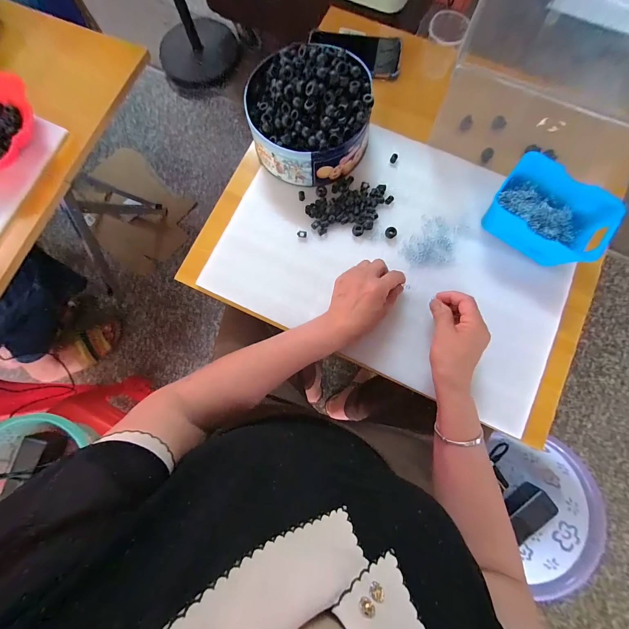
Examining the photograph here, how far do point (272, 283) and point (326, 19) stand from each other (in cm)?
53.3

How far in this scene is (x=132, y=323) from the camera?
0.951 meters

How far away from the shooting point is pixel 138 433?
24.9cm

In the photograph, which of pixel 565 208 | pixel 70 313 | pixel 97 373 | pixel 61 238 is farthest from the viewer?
pixel 97 373

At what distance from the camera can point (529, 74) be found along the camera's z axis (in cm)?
56.2

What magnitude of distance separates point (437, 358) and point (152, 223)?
1.046m

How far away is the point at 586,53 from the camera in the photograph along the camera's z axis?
1.608 ft

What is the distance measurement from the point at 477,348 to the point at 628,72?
550mm

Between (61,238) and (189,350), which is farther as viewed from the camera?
(189,350)

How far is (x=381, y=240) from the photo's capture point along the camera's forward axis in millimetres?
446

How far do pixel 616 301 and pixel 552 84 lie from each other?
0.755 metres

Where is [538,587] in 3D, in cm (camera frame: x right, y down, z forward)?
(43.4, 52.9, 54.8)

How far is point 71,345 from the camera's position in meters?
0.873

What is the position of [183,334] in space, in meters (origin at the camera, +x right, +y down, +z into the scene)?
(-0.442, 0.067, 0.955)

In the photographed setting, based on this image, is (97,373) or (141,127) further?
(141,127)

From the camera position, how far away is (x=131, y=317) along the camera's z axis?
3.120ft

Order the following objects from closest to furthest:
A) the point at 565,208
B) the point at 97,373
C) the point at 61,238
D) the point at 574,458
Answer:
the point at 565,208
the point at 574,458
the point at 61,238
the point at 97,373

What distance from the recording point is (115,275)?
91.0 cm

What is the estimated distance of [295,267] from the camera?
451 mm

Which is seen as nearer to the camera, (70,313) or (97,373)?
(70,313)

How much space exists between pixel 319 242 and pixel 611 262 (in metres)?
1.078

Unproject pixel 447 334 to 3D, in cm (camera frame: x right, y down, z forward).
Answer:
(16.6, 2.5, 35.5)

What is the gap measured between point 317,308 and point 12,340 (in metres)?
0.810
